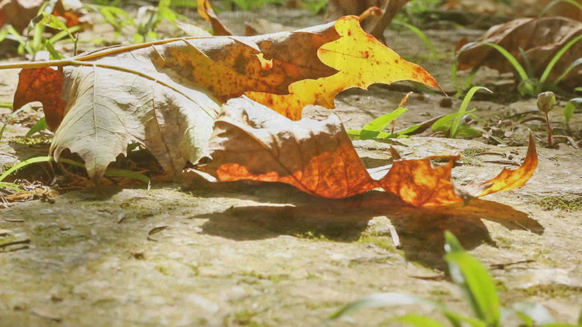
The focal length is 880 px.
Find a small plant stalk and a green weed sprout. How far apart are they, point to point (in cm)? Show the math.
Small plant stalk: pixel (546, 109), depth ≈ 36.8 cm
Green weed sprout: pixel (457, 118), depth ≈ 37.6 cm
Gap across the image ≈ 3.6 cm
Depth gap = 37.6 - 36.8 = 0.8 cm
Total distance = √(gap across the image² + depth gap²) = √(3.6² + 0.8²) = 3.7 cm
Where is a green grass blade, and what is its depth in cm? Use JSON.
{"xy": [464, 109], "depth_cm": 37.9}
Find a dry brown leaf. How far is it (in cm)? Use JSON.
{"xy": [196, 88], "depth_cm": 34.1}
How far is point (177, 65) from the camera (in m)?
0.347
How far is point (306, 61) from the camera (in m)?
0.345
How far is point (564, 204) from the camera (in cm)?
30.4
